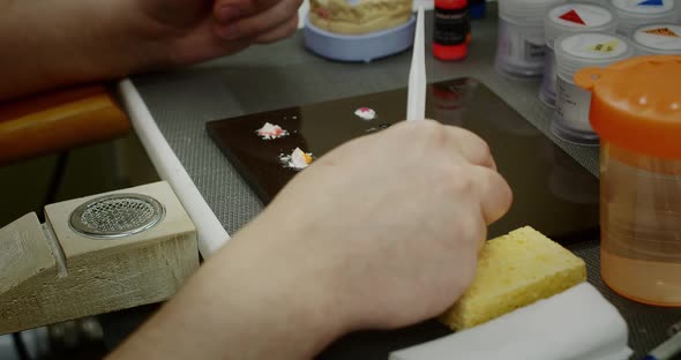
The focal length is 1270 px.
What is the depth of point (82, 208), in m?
0.56
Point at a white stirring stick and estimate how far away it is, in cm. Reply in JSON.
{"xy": [417, 74], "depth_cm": 51.4}
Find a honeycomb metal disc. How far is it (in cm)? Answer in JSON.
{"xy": [117, 216], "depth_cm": 54.8}
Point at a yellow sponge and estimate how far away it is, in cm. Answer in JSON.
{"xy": [515, 277], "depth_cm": 49.6}
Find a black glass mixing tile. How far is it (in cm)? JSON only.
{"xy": [449, 103], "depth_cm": 69.0}
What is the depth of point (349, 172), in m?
0.48
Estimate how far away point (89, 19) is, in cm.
70.9
